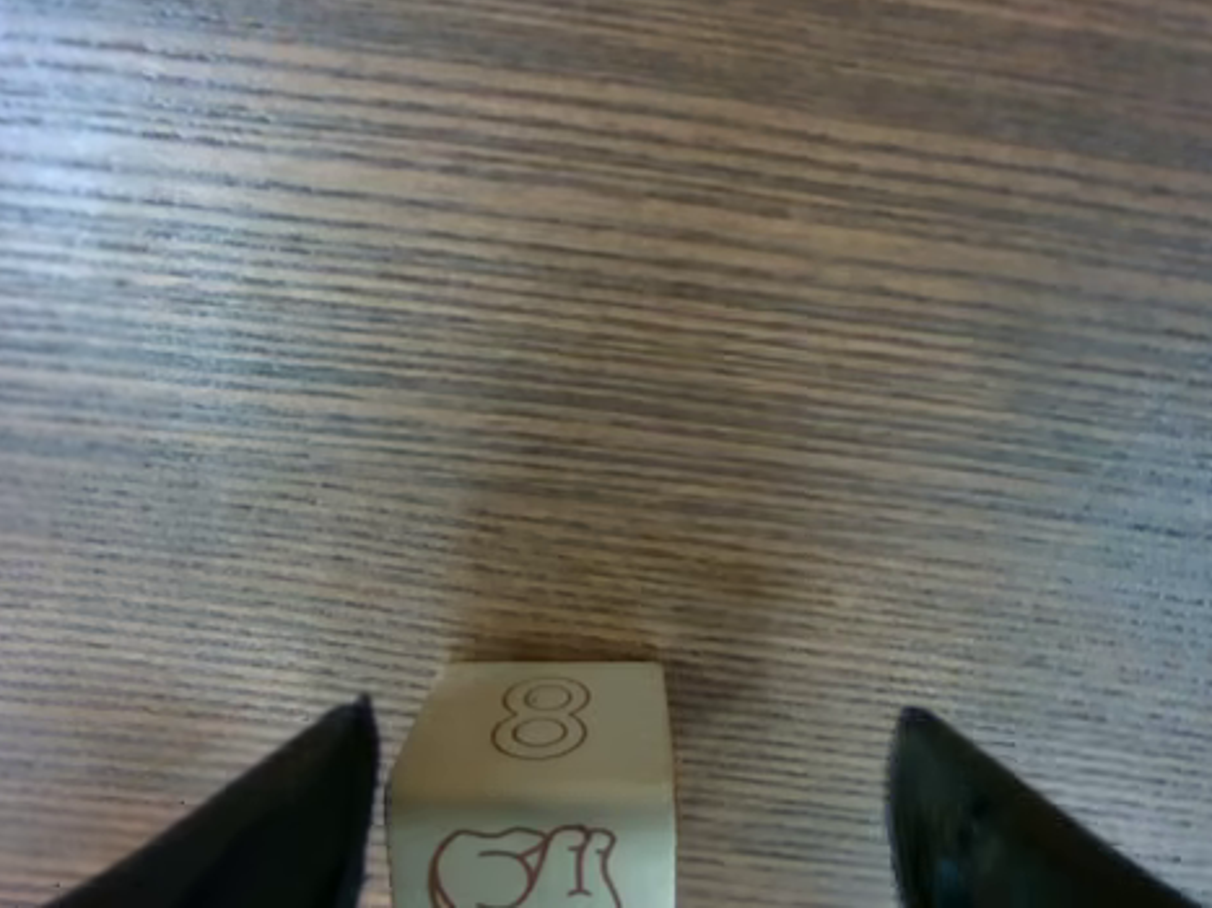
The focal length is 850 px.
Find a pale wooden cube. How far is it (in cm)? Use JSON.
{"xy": [533, 774], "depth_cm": 8.9}
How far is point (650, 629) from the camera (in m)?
0.114
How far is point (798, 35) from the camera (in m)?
0.100
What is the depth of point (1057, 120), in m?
0.102
